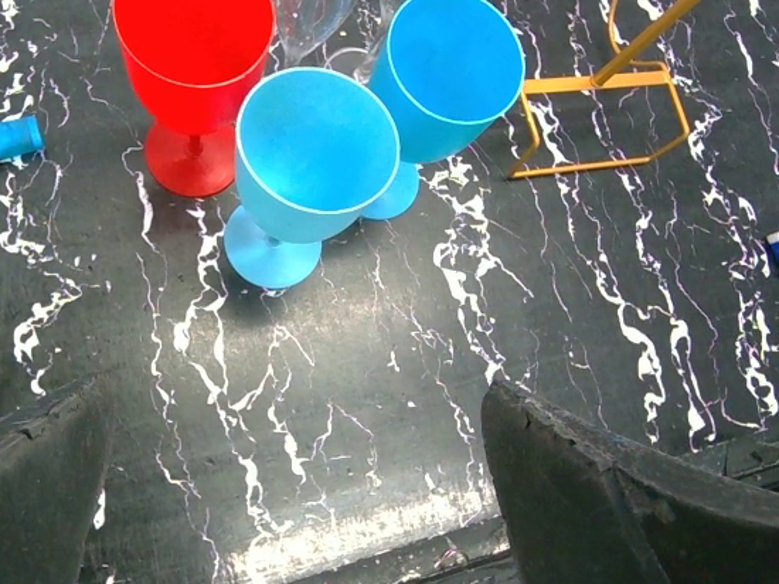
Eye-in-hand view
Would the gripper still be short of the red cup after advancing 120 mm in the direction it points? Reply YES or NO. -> YES.
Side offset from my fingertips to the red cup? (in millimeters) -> left 63
